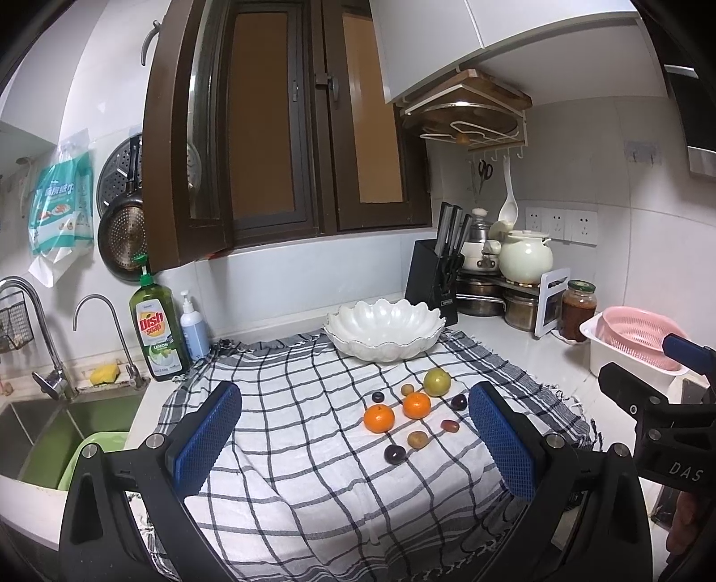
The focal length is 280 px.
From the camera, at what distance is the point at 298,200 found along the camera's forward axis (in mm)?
811

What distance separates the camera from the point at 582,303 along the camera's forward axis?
1.659 feet

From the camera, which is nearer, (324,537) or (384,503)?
(324,537)

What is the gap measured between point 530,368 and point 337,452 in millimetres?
420

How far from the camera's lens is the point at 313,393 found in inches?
19.23

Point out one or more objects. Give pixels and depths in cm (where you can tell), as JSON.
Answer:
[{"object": "steel sink", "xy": [40, 430]}, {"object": "yellow-green round citrus", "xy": [436, 382], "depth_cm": 43.4}, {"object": "black-and-white checked cloth", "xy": [286, 474], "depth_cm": 30.6}]

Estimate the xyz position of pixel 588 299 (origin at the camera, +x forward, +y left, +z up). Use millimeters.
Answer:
(501, -580, 13)

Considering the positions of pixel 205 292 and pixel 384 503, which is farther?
pixel 205 292

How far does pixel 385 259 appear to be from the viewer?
2.691 ft

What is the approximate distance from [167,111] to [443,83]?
1.933 ft

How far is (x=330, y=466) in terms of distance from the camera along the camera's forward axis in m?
0.32

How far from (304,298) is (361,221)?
300 millimetres

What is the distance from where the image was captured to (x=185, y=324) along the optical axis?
564mm

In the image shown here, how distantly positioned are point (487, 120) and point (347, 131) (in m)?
0.42

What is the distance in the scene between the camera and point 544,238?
558 millimetres

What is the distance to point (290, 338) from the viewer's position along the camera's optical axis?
0.72 metres

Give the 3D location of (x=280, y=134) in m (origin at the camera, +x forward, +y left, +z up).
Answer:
(0.731, 0.235, 0.539)

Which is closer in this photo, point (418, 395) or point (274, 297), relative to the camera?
point (418, 395)
